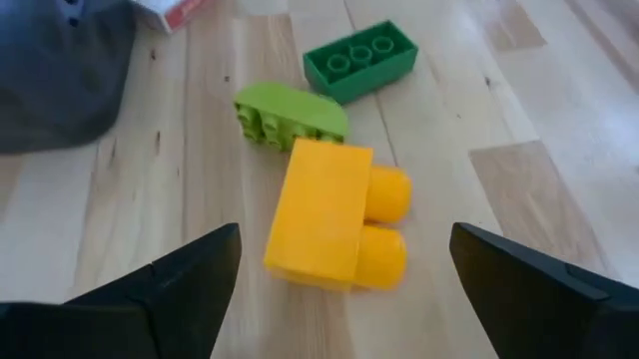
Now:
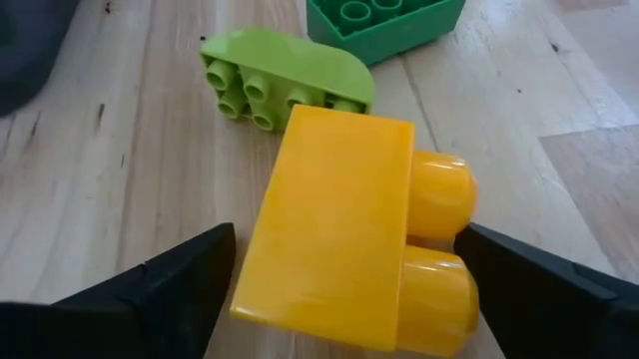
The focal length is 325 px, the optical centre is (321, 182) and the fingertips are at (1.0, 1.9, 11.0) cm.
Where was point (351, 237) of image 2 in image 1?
[330, 222]
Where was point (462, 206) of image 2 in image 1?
[403, 202]
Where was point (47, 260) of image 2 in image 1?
[137, 241]
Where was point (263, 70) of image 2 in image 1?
[274, 113]
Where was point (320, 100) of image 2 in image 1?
[313, 133]
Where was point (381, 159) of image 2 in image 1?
[352, 174]
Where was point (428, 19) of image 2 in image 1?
[391, 67]
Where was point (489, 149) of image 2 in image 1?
[433, 159]
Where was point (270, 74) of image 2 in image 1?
[279, 116]
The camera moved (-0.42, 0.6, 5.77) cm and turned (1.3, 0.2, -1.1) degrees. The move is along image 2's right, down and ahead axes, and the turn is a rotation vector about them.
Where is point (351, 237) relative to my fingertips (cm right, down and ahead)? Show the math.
Same point in image 1: (330, 222)
Lens distortion: small
With the camera's turn undone = (330, 222) rotated by (-1.3, -0.2, 1.1) degrees = (328, 230)
Shift in x = 328 − 351 = -23 px
Pixels from centre = 328 − 321 = 7 px
Depth = (focal length × move right − pixels from centre × move ahead) ÷ shift = (325 × (-0.42) − 7 × 5.77) ÷ (-23) = (-136.5 − 40.39) ÷ (-23) = -176.89 ÷ (-23) = 7.7 cm
Right of the camera = (x − centre x) × depth ÷ focal length = (351 − 321) × 7.7 ÷ 325 = 0.7 cm
Down from the camera = (y − centre y) × depth ÷ focal length = (237 − 182) × 7.7 ÷ 325 = 1.3 cm
Offset = (right, down, depth) − fingertips = (0.7, 1.3, 7.7) − (1.0, 1.9, 11.0) = (-0.3, -0.6, -3.3) cm
Between the fingers? maybe
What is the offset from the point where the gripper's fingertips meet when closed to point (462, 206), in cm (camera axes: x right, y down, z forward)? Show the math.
Same point in image 1: (403, 202)
Lens distortion: small
With the camera's turn undone = (403, 202) rotated by (-1.3, -0.2, 1.1) degrees = (401, 211)
Shift in x = 401 − 462 = -61 px
Pixels from centre = 401 − 321 = 80 px
Depth = (focal length × move right − pixels from centre × move ahead) ÷ shift = (325 × (-0.42) − 80 × 5.77) ÷ (-61) = (-136.5 − 461.6) ÷ (-61) = -598.1 ÷ (-61) = 9.8 cm
Right of the camera = (x − centre x) × depth ÷ focal length = (462 − 321) × 9.8 ÷ 325 = 4.3 cm
Down from the camera = (y − centre y) × depth ÷ focal length = (206 − 182) × 9.8 ÷ 325 = 0.7 cm
Offset = (right, down, depth) − fingertips = (4.3, 0.7, 9.8) − (1.0, 1.9, 11.0) = (3.3, -1.2, -1.2) cm
Between the fingers? maybe
